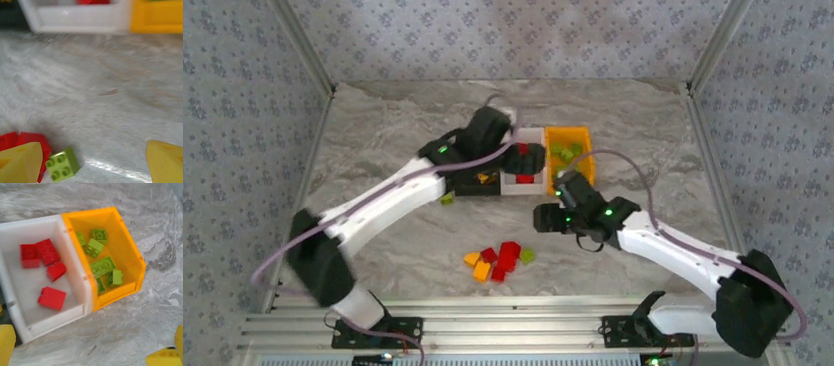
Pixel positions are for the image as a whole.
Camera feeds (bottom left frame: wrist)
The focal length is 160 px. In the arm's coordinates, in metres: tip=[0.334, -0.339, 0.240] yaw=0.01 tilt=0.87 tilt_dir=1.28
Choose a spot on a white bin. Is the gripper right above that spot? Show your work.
White bin: at (21, 226)
Where the gripper would land: (54, 335)
Offset right in the picture ≈ -0.074 m
Offset up in the picture ≈ 0.163 m
Picture right, in the arm's axes = (cos(yaw), sin(yaw)) = (cos(0.01), sin(0.01)) = (1.000, 0.010)
Picture up, in the arm's axes = (-sin(yaw), cos(yaw)) = (-0.010, 1.000)
Move = offset right × picture right + offset up × picture up = -0.074 × (1.000, 0.010) + 0.163 × (-0.010, 1.000) = (-0.076, 0.162) m
New position = tip + move = (0.334, -0.339) + (-0.076, 0.162) = (0.258, -0.177) m
Length of the move = √((-0.076)² + 0.162²) = 0.179 m
Lined up (within 0.02 m)? 0.179 ≥ 0.02, so no
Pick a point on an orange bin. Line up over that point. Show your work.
Orange bin: at (129, 253)
Where the gripper would land: (54, 335)
Offset right in the picture ≈ 0.130 m
Offset up in the picture ≈ 0.156 m
Picture right, in the arm's axes = (cos(yaw), sin(yaw)) = (cos(0.01), sin(0.01)) = (1.000, 0.010)
Picture up, in the arm's axes = (-sin(yaw), cos(yaw)) = (-0.010, 1.000)
Move = offset right × picture right + offset up × picture up = 0.130 × (1.000, 0.010) + 0.156 × (-0.010, 1.000) = (0.128, 0.157) m
New position = tip + move = (0.334, -0.339) + (0.128, 0.157) = (0.462, -0.182) m
Length of the move = √(0.128² + 0.157²) = 0.203 m
Lined up already (within 0.02 m)? 0.203 ≥ 0.02, so no
